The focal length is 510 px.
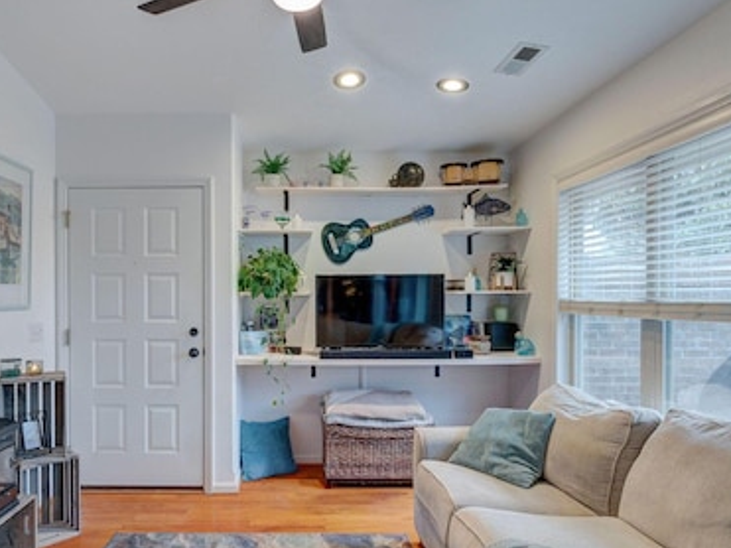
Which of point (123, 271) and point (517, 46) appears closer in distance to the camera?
point (517, 46)

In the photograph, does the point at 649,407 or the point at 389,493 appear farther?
the point at 389,493

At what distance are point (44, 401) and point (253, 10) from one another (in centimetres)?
228

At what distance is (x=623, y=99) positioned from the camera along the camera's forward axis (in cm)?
286

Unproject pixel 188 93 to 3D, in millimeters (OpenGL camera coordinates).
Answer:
(-1089, 1080, -3058)

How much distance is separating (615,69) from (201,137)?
2388 mm

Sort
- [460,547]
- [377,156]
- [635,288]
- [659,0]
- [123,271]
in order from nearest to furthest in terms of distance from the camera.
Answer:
[460,547] → [659,0] → [635,288] → [123,271] → [377,156]

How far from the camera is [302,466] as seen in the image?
3763 mm

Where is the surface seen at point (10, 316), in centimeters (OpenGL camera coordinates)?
(-201, -24, -265)

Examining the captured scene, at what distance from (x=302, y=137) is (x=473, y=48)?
1.42m

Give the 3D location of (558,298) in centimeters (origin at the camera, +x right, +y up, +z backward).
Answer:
(121, -17, -344)

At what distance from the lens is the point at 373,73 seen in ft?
9.64

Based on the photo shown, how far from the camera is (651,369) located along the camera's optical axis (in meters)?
2.67

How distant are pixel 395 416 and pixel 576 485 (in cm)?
141

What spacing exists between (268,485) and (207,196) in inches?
78.8

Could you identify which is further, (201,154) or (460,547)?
(201,154)

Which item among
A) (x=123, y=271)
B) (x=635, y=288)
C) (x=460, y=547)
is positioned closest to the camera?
(x=460, y=547)

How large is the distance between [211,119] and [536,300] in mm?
2542

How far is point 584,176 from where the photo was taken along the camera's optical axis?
125 inches

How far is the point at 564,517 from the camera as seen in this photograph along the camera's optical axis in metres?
2.05

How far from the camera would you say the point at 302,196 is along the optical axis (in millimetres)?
3977

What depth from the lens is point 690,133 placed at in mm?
2391

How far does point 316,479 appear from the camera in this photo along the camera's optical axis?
11.5 ft
